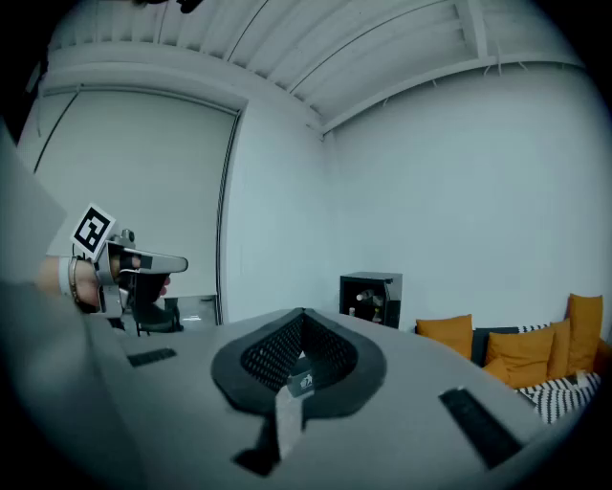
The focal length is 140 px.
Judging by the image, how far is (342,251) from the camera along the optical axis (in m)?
1.430

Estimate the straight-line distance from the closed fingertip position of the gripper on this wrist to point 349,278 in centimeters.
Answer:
95.8

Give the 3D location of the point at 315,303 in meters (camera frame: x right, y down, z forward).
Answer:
(0.086, 0.616, 1.328)

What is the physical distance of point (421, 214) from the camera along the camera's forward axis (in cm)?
92.8

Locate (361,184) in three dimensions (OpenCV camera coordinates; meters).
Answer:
(0.550, -0.554, 1.320)

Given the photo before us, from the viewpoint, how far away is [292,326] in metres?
0.086

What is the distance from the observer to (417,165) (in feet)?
3.063

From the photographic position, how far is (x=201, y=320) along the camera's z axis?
0.891 m

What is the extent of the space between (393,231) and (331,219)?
25.24 inches

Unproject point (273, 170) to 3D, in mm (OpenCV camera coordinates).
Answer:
(-275, -593, 1146)

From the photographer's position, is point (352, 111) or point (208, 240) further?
point (352, 111)

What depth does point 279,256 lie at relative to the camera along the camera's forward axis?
1125mm

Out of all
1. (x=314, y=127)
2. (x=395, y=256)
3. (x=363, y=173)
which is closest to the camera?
(x=395, y=256)

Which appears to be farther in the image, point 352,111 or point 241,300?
point 352,111

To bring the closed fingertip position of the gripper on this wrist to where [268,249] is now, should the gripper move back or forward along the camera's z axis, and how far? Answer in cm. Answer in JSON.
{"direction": "forward", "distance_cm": 95.6}

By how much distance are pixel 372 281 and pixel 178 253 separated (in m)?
1.330

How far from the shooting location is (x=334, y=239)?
4.806 feet

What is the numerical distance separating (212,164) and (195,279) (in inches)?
36.33

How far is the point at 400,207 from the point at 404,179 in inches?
9.68

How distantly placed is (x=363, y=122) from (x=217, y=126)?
1515mm

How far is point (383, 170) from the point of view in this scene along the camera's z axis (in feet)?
3.792

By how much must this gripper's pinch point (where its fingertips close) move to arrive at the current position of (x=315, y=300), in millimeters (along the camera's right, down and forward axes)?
(93, 525, 1226)

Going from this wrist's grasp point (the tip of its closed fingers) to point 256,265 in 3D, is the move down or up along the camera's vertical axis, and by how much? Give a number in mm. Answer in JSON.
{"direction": "down", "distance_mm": 127}

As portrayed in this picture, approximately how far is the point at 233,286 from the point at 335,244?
3.296 feet

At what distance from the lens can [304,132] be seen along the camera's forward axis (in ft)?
4.725

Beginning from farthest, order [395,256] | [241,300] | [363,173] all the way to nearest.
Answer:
1. [363,173]
2. [395,256]
3. [241,300]

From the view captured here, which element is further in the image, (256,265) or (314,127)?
(314,127)
